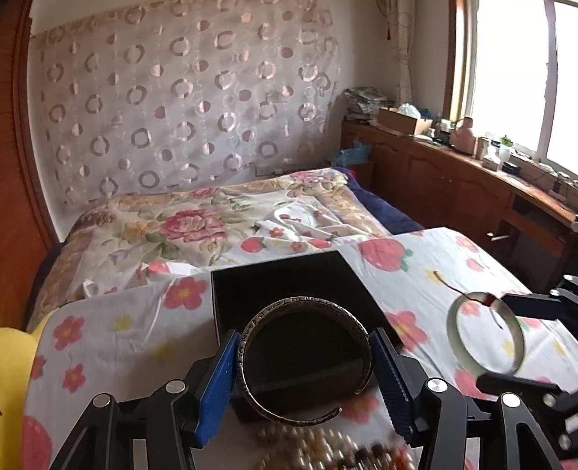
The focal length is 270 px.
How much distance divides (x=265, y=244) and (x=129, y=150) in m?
1.471

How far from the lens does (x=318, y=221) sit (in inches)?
39.65

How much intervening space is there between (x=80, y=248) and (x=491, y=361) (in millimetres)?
1180

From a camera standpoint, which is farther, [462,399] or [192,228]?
[192,228]

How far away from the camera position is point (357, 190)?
1256 mm

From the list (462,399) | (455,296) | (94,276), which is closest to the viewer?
(462,399)

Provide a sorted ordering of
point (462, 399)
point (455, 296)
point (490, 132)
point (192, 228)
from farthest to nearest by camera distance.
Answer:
point (490, 132) > point (192, 228) > point (455, 296) > point (462, 399)

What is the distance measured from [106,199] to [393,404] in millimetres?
2184

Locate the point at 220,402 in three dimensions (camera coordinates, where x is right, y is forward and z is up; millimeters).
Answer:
(-26, 80, -59)

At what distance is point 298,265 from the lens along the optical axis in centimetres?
25.9

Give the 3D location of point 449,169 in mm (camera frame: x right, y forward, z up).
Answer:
(887, 1283, 396)

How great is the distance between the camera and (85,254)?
759mm

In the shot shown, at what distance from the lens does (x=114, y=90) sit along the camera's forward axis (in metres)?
1.348

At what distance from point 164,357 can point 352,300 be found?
19.1 cm

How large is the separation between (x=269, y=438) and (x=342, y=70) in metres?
2.352

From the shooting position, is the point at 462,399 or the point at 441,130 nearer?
the point at 462,399

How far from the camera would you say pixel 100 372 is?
0.191 metres

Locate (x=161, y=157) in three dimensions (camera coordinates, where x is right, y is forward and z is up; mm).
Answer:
(-932, 1739, 585)

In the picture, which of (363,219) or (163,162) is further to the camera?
(163,162)

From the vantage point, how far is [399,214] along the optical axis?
107.6 cm

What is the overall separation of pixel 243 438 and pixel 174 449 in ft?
0.481

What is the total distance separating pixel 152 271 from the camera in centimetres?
59.7

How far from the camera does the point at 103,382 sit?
0.600ft
